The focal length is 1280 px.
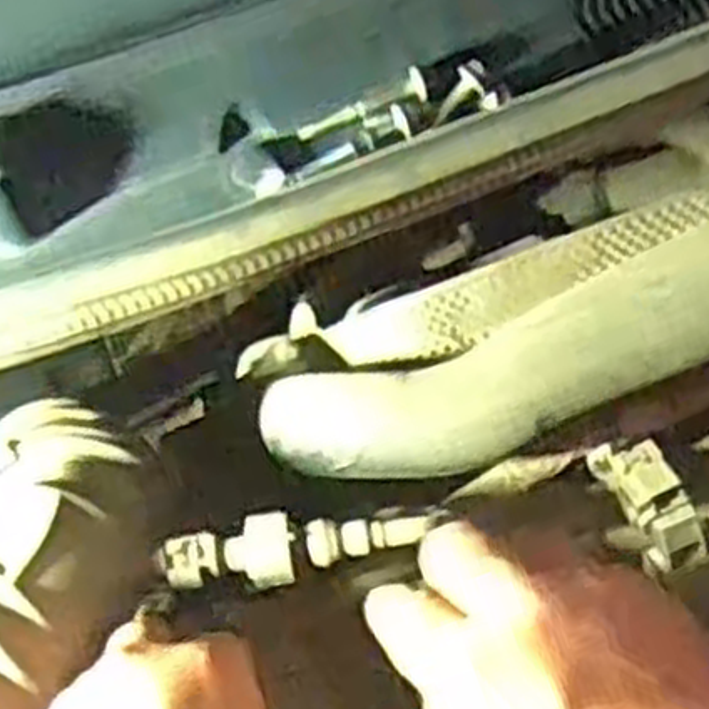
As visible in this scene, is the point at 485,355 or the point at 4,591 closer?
the point at 4,591

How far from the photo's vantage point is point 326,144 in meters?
0.492

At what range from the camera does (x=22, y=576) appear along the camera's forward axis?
483 millimetres

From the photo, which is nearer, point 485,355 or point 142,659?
point 142,659

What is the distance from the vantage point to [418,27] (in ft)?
1.674

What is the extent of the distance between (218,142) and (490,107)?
10.0 cm

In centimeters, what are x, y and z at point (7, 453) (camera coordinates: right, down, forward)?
(-14.4, 4.2, 53.4)

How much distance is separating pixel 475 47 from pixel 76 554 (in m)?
0.250

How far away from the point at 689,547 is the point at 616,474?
49 mm

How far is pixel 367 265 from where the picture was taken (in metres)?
0.818

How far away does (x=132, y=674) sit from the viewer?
0.445 m

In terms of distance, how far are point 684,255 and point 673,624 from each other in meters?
0.179

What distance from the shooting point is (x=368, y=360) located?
0.638 m

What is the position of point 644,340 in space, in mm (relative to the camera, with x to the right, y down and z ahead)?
(123, -5, 543)

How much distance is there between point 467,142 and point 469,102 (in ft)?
0.049

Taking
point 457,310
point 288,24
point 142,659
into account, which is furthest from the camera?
point 457,310

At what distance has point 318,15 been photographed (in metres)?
0.504

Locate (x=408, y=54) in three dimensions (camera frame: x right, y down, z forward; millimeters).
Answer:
(21, -112, 506)

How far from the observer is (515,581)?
43.1 centimetres

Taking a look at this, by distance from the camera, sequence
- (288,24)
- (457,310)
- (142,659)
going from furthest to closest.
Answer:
(457,310)
(288,24)
(142,659)

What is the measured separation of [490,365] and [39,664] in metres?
0.219

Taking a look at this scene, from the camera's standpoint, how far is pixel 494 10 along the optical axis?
517 mm
